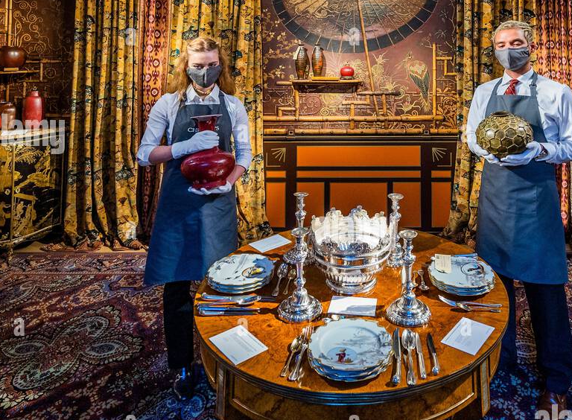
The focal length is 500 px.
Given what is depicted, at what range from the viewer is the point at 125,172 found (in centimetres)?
580

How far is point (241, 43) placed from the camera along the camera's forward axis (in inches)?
219

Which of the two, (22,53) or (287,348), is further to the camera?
(22,53)

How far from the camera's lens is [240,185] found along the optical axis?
5644mm

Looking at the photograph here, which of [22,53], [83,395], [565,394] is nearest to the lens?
[565,394]

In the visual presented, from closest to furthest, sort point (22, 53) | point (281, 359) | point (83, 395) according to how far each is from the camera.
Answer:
point (281, 359) < point (83, 395) < point (22, 53)

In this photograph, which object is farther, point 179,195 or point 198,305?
point 179,195

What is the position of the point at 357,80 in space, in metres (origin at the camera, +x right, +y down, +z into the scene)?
(0.76, -1.34, 5.40)

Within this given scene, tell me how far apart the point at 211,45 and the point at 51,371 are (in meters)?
2.00

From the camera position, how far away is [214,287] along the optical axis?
191 centimetres

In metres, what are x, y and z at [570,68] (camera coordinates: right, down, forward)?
(3.00, -1.50, 5.14)

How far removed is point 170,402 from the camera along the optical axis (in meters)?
2.60

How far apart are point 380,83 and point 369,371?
4710 mm

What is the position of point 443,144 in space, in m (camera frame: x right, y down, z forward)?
(1.73, -0.71, 5.45)

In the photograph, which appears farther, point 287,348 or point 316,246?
point 316,246

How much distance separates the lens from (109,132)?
597 centimetres

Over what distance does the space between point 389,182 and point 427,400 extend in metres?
4.42

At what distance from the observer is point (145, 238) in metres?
5.77

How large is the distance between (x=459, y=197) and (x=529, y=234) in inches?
120

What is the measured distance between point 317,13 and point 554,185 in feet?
12.8

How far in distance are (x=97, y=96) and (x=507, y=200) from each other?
4737mm

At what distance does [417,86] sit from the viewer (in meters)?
5.49

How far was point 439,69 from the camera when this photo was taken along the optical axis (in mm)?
5446
